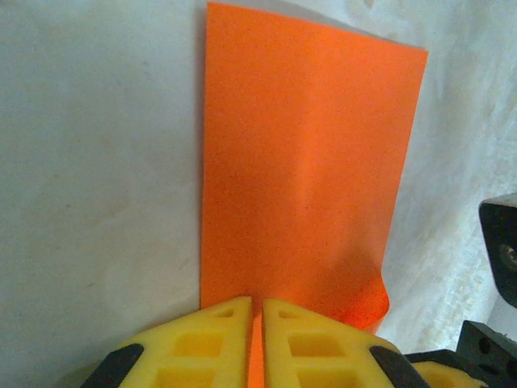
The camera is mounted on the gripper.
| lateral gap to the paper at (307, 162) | right: 0.014 m |
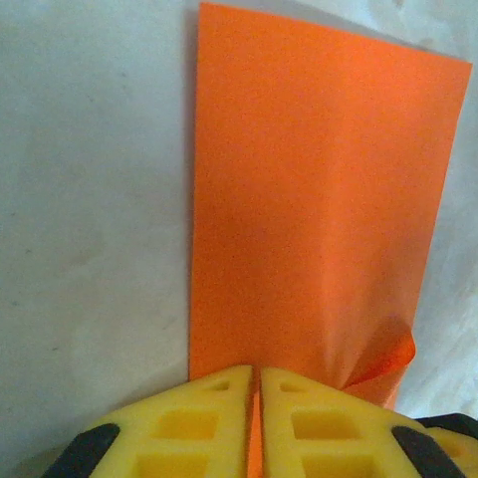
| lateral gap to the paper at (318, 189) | right: 0.014 m |
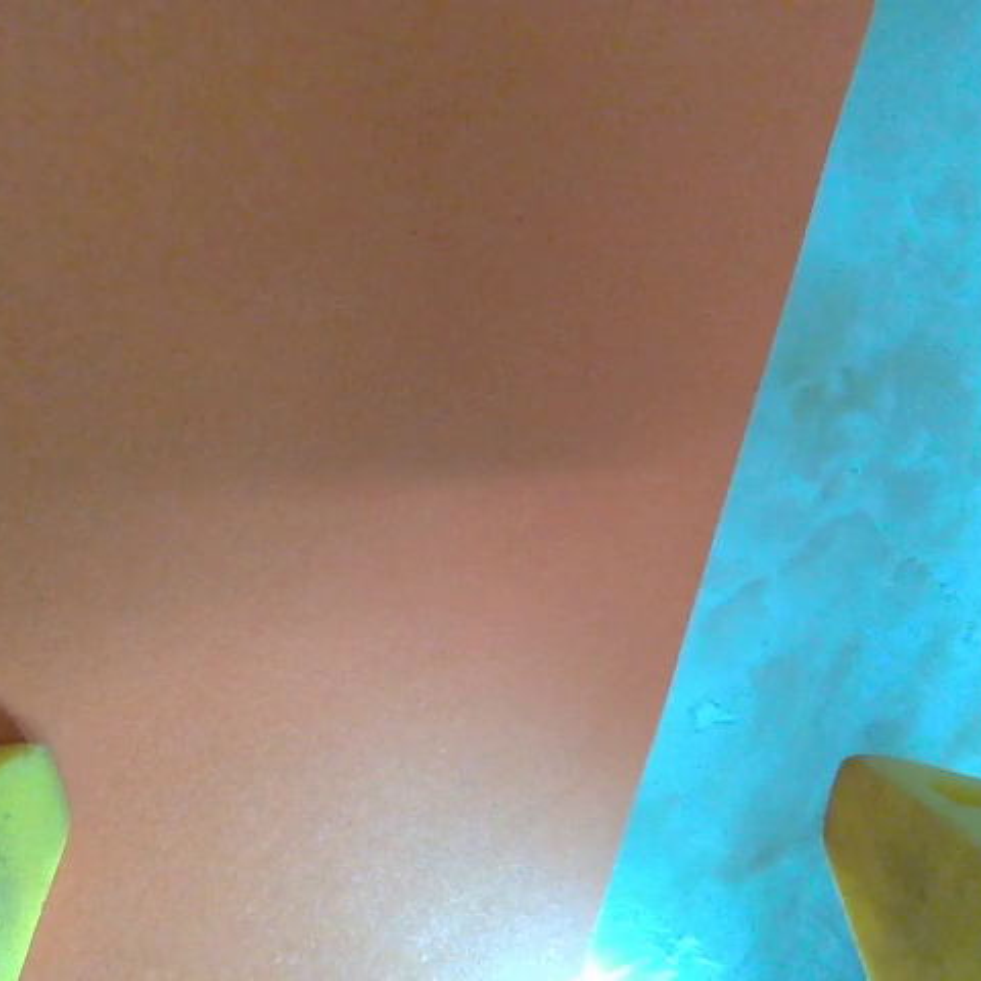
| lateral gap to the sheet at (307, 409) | left: 0.016 m |
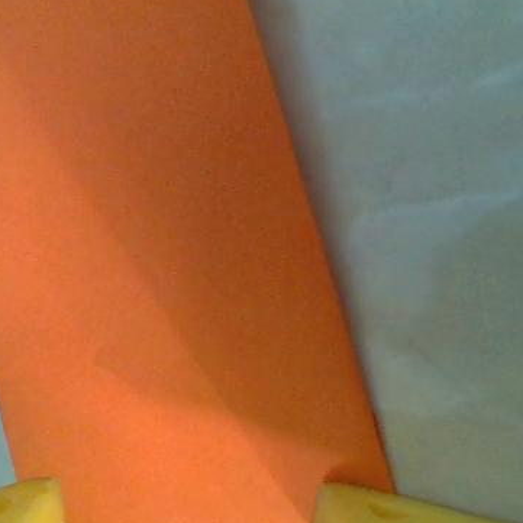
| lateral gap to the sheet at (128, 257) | left: 0.013 m |
